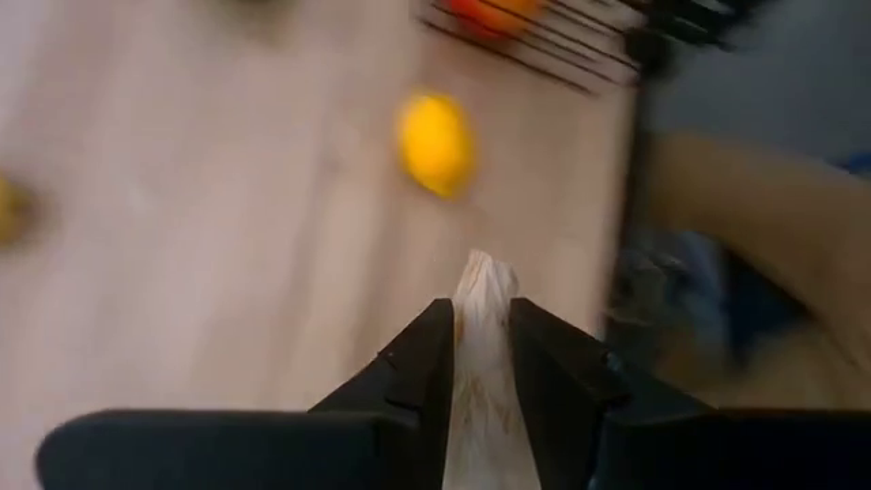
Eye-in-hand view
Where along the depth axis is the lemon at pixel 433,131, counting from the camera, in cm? 28.3
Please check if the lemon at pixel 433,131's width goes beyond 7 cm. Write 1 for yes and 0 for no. 0
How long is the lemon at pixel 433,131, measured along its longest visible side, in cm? 6.7
